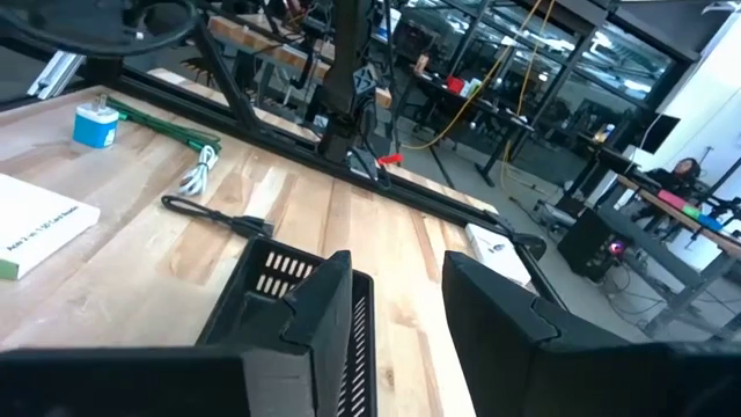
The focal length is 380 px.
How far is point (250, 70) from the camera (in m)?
1.65
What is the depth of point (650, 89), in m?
4.34
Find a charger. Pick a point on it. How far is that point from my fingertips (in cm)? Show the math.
Where the fingertips would meet: at (405, 269), depth ~ 10.9 cm
Charger: at (94, 125), depth ~ 40.6 cm
Forward = object depth - fingertip depth = 40.6 - 10.9 = 29.7 cm
Right of the fingertips ~ -30.9 cm
Down from the fingertips ~ -10.5 cm
Distance = sqrt(forward**2 + right**2 + down**2) = sqrt(29.7**2 + (-30.9)**2 + (-10.5)**2) = 44.1 cm
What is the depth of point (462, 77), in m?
4.10
